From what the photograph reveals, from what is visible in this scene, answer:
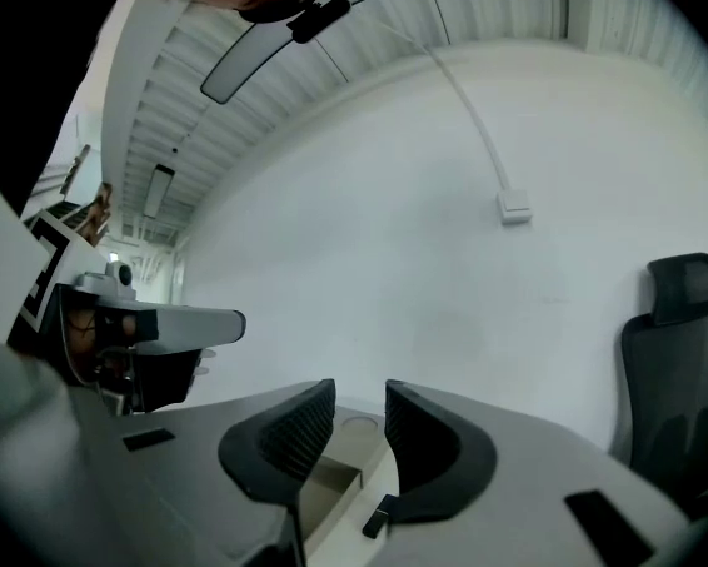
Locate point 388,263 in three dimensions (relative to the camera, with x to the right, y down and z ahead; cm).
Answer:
(11.4, -6.6, 61.5)

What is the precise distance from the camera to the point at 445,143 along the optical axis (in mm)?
567

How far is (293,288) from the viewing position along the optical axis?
0.816m

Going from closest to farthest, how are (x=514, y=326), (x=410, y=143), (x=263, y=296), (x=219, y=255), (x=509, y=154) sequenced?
(x=514, y=326)
(x=509, y=154)
(x=410, y=143)
(x=263, y=296)
(x=219, y=255)

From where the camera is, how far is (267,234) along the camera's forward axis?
3.252 ft

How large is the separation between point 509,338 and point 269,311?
3.128ft

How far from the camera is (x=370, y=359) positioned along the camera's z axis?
592mm

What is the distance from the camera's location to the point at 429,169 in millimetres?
588

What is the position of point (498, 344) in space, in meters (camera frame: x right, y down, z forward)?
(0.388, 0.165, 0.420)

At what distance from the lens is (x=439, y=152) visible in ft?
1.889

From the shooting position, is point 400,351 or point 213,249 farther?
point 213,249

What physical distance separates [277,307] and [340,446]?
2.239ft

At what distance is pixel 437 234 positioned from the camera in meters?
0.549

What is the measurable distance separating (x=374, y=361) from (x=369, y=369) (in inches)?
1.41

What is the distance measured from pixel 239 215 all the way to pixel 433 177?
130.3 cm

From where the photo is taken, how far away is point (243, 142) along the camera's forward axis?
1.400 m

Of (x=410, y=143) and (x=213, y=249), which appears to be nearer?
(x=410, y=143)

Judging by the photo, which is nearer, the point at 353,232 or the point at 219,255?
the point at 353,232

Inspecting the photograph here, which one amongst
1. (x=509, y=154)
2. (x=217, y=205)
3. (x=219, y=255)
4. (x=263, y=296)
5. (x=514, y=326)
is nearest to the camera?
(x=514, y=326)

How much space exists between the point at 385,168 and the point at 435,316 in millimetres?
587

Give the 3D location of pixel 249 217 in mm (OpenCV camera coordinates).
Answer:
(-702, -445, 1143)

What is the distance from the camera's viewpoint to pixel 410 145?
638mm

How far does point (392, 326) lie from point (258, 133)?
1.942 meters
